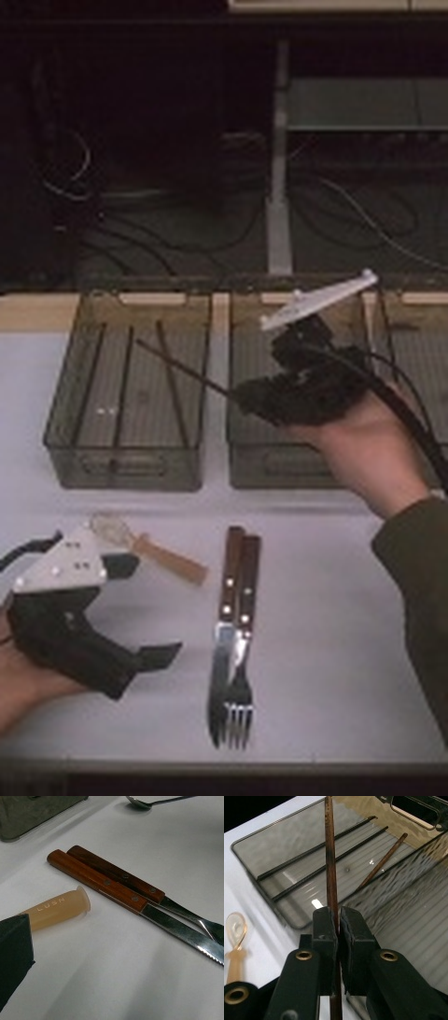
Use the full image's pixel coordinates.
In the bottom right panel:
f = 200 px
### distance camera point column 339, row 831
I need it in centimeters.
Close to 35.5 centimeters.

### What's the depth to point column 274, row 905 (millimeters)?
It's 194 millimeters away.

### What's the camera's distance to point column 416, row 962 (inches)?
Roughly 9.4 inches from the viewpoint.

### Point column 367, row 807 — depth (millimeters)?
I'd say 366 millimeters.

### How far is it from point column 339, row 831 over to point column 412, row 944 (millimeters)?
~222 millimeters

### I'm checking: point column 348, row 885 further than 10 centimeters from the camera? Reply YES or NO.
YES

